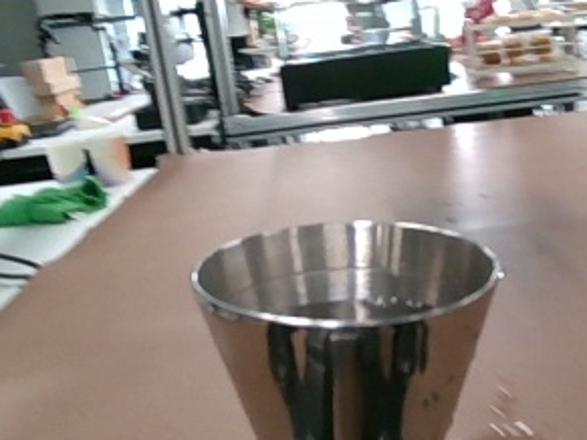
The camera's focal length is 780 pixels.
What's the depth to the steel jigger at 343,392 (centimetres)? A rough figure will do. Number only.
11

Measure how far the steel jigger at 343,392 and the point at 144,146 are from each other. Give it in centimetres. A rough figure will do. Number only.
210

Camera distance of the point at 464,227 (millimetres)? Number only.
860

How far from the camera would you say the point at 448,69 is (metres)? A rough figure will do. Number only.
2.22

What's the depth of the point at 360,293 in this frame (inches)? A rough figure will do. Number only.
6

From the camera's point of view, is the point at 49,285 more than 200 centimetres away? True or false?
False

